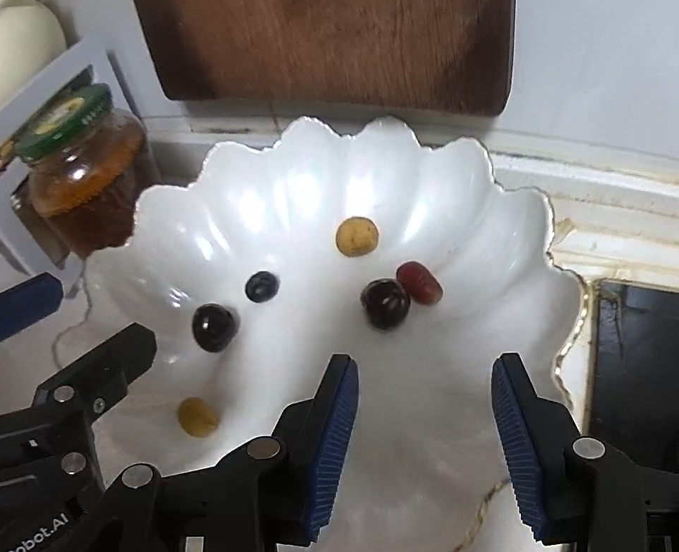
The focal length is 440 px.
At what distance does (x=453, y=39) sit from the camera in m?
0.194

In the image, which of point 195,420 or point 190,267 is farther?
point 190,267

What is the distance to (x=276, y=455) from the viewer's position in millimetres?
81

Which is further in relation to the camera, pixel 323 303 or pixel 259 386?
pixel 323 303

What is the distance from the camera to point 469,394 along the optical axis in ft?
0.689

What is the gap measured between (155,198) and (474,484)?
260mm

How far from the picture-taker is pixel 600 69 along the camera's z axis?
0.648ft

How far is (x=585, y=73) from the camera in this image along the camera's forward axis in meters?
0.205

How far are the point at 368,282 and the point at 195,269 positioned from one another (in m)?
0.122

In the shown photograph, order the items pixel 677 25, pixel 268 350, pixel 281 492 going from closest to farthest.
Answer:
1. pixel 281 492
2. pixel 677 25
3. pixel 268 350

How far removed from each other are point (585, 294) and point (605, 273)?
0.107 metres

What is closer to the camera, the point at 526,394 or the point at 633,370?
the point at 526,394

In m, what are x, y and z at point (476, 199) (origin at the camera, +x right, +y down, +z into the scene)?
(0.081, -0.045, 0.249)

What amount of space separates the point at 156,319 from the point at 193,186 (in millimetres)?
95

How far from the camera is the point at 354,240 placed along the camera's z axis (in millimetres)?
281

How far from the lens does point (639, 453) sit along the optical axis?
17.2 cm

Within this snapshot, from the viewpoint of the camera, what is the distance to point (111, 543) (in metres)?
0.061

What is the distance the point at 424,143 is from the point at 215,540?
284mm

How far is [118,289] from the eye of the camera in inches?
10.33

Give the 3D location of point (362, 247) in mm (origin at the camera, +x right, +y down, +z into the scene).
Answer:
(15, -18, 283)

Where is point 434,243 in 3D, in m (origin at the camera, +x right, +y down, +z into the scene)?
(0.060, -0.020, 0.273)

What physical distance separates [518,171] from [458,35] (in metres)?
0.109

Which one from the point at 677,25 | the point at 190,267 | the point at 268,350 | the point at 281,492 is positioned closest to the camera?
the point at 281,492
